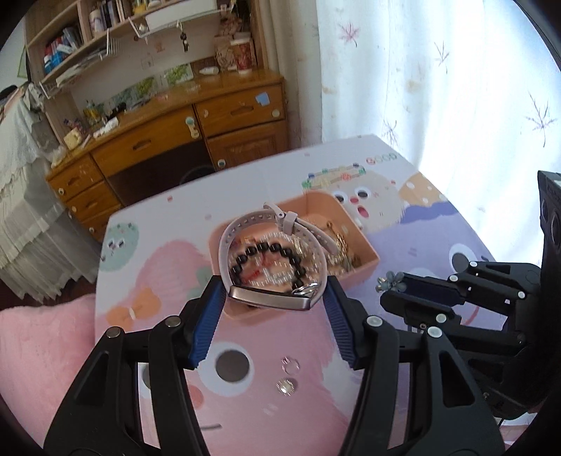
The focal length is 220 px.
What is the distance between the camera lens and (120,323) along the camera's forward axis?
0.793ft

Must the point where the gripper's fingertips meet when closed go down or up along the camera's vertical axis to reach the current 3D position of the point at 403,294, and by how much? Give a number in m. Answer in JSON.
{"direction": "down", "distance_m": 0.020}

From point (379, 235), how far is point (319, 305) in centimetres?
14.0

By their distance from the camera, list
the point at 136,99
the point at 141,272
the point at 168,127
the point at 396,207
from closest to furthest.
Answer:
the point at 141,272
the point at 396,207
the point at 168,127
the point at 136,99

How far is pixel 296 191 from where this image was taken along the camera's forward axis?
1.225ft

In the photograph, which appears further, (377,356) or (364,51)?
(364,51)

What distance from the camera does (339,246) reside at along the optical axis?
0.936ft

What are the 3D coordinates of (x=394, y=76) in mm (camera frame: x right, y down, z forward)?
(243, -292, 317)

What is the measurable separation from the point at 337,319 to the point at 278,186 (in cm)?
31.4

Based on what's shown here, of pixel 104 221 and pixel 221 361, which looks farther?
pixel 104 221

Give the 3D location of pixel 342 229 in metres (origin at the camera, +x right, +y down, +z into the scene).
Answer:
(0.093, 0.014, 0.289)

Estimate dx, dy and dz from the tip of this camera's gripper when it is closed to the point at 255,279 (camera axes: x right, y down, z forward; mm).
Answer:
(-24, 42, 138)

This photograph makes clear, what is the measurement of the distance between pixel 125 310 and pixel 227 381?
195 millimetres

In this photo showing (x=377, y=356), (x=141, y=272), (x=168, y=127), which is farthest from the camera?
(x=168, y=127)

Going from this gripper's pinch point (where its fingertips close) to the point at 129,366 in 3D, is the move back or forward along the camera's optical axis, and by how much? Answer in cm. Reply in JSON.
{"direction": "back", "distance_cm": 7.5}

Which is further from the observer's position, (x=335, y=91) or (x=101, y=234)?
(x=101, y=234)

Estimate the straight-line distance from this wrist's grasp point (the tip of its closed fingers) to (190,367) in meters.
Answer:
0.078

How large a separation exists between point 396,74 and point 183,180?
1.201 meters

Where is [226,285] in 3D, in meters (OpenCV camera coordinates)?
(-0.028, 0.038, 0.119)

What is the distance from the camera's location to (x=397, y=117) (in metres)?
0.376

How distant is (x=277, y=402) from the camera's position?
17.3 centimetres

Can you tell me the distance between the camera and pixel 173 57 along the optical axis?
870 mm

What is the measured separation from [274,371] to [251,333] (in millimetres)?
55

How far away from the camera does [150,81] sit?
924 millimetres

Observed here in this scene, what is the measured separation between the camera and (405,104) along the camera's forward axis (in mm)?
326

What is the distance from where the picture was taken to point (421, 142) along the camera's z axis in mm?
343

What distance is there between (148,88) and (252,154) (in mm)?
833
